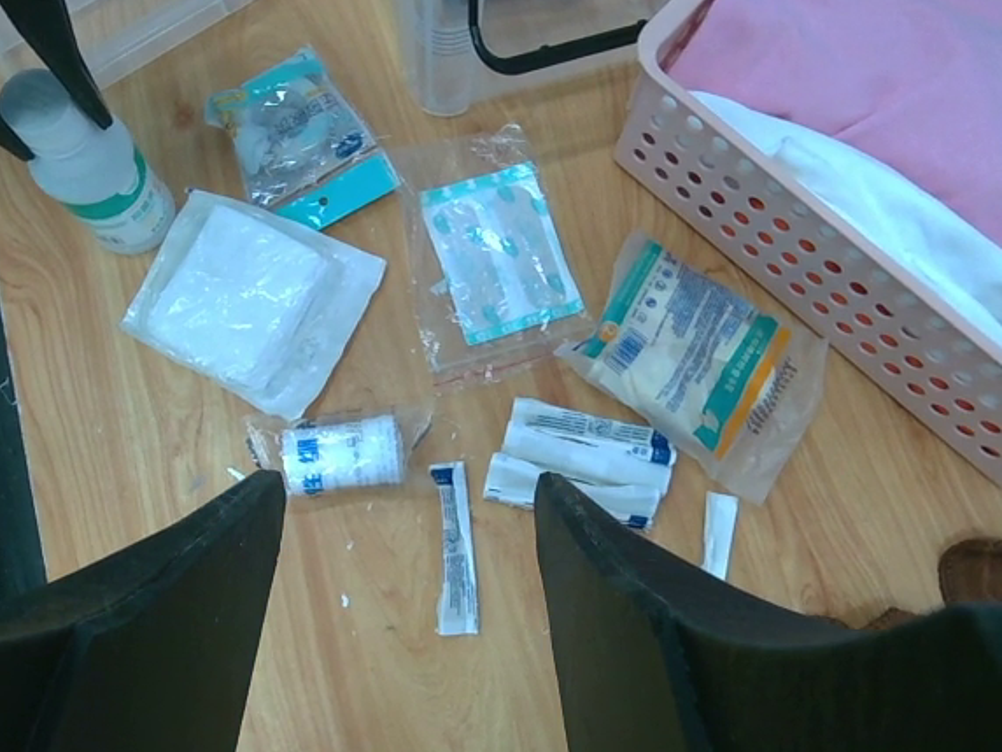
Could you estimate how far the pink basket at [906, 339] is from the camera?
30.4 cm
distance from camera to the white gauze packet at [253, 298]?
34.2 cm
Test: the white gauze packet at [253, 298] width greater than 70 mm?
yes
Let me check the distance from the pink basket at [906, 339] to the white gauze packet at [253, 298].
30.7 cm
